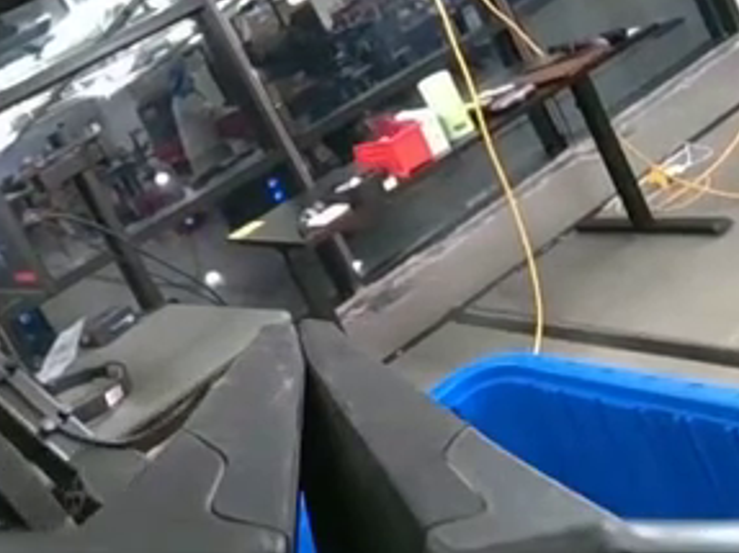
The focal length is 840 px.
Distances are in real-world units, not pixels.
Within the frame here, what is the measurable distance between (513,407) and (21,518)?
1.429 ft

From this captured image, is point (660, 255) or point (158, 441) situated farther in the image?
point (660, 255)

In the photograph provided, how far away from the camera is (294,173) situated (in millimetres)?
3887

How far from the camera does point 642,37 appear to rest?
3303 millimetres

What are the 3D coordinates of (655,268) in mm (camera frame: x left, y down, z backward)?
(-1020, -37, -3268)

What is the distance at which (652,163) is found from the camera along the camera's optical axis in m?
4.21

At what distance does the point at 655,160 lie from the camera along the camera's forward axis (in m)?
4.26

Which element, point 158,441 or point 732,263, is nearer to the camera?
point 158,441

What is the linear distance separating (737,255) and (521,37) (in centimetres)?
182.0

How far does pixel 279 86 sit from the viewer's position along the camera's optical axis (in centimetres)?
392.9

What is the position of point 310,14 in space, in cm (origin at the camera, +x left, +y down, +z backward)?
(29.1, -128.2, -400.2)

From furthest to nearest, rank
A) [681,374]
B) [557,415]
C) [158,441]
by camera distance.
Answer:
[681,374] → [158,441] → [557,415]

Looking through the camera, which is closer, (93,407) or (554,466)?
(554,466)

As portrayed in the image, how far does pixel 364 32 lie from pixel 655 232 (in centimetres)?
165.9

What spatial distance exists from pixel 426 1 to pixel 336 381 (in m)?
4.47

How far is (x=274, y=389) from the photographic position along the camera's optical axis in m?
0.08

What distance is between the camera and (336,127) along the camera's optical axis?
13.352 ft

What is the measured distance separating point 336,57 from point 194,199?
3.393 ft

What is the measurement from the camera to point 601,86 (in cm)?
484.8

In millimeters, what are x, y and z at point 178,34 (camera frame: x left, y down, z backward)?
(874, -1115, -3692)

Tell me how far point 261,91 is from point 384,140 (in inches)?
52.65

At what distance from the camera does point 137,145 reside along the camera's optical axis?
3629 millimetres

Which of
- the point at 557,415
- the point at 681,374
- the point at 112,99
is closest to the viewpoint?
the point at 557,415
